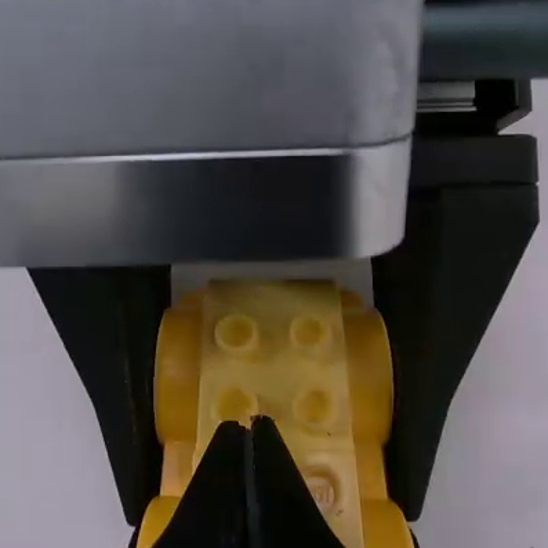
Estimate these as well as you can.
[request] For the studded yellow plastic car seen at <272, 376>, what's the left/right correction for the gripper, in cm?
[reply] Right 0.5 cm
